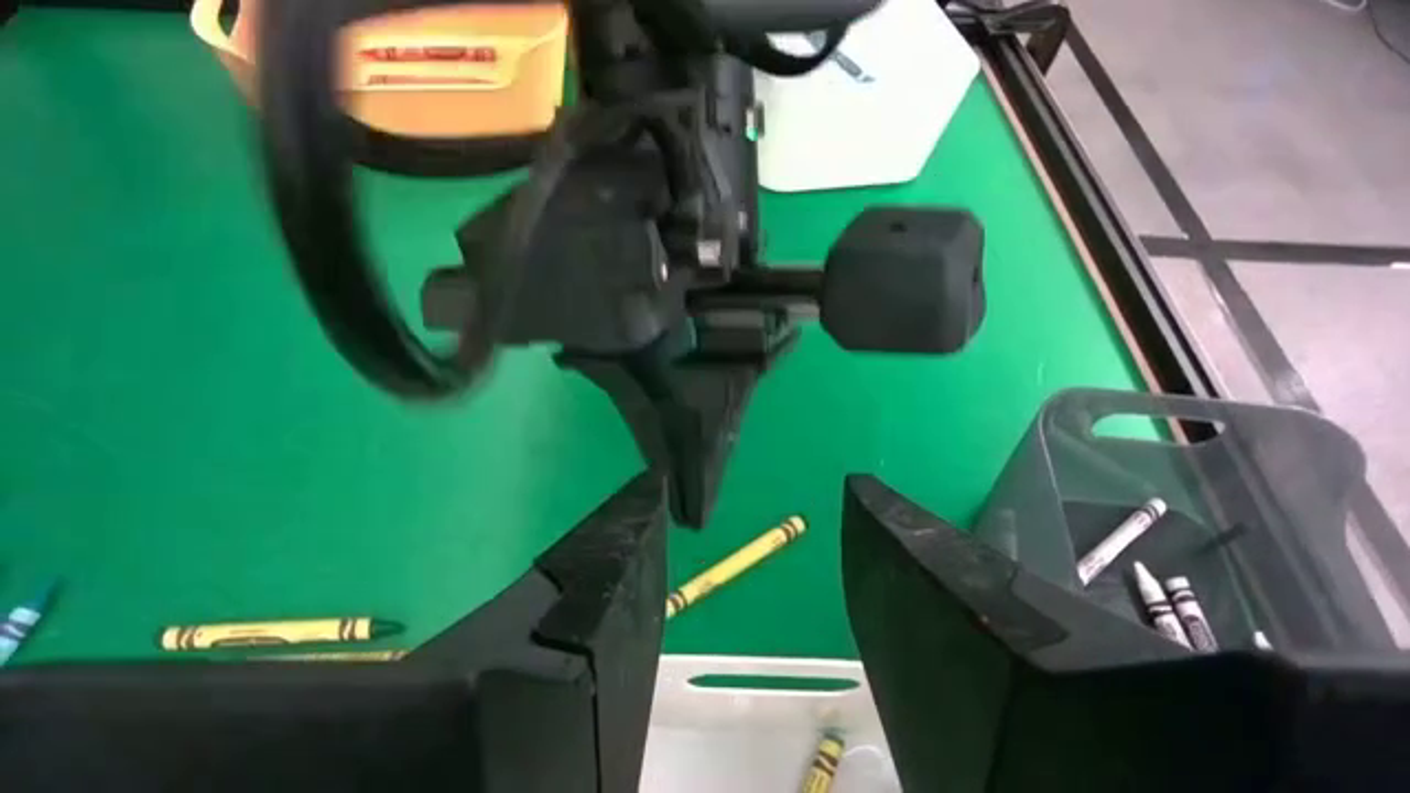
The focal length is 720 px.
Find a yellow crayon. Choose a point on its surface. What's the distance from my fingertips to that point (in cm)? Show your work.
Where the fingertips would meet: pixel (767, 513), depth: about 10.9 cm
Yellow crayon: pixel (355, 628), depth: about 28.3 cm
Forward = object depth - fingertip depth = 28.3 - 10.9 = 17.4 cm
Right of the fingertips: about -14.7 cm
Down from the fingertips: about 7.6 cm
Distance = sqrt(forward^2 + right^2 + down^2) = sqrt(17.4^2 + (-14.7)^2 + 7.6^2) = 24.0 cm
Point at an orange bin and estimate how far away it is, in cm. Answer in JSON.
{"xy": [452, 69], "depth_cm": 49.4}
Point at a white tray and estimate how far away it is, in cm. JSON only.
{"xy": [732, 741], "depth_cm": 27.5}
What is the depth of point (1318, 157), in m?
1.969
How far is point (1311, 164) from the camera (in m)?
1.954
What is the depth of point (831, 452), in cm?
35.6
